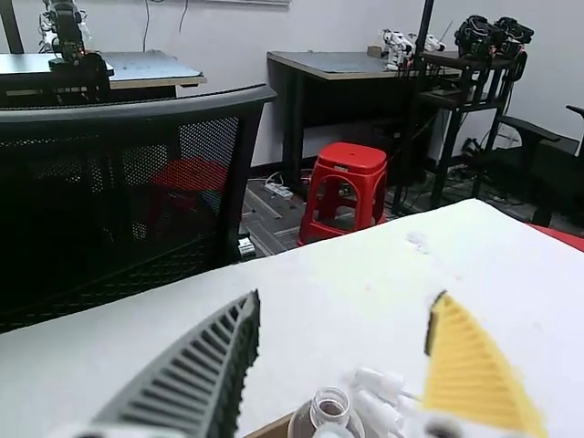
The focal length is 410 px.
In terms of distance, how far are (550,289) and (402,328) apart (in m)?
0.198

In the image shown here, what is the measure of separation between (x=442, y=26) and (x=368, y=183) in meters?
1.320

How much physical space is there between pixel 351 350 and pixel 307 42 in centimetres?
185.1

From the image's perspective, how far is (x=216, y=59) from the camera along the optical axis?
69.15 inches

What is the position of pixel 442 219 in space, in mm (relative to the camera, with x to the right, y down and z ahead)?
(205, 4, 544)

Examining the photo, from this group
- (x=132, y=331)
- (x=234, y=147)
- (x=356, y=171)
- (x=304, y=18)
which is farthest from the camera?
(x=304, y=18)

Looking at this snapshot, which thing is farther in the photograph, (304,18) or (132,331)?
(304,18)

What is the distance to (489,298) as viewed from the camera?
436 millimetres

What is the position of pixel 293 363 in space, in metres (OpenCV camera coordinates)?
(0.007, 0.123, 0.346)

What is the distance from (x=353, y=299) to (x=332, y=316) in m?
0.032

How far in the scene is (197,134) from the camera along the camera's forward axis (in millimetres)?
458

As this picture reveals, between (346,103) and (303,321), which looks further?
(346,103)

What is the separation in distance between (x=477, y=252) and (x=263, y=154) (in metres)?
1.678

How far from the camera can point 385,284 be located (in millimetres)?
433

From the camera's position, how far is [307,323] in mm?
381

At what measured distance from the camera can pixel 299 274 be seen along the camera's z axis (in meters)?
0.431

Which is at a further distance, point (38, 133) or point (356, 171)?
point (356, 171)

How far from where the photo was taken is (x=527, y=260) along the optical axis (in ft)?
1.628

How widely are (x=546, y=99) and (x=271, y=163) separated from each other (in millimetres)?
1354

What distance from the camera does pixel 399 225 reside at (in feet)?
1.710

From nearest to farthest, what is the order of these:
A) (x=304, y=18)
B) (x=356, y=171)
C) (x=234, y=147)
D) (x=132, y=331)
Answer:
(x=132, y=331)
(x=234, y=147)
(x=356, y=171)
(x=304, y=18)

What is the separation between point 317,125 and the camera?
1987mm

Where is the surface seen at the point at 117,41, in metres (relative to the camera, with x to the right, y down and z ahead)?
(-0.609, -0.635, 1.510)
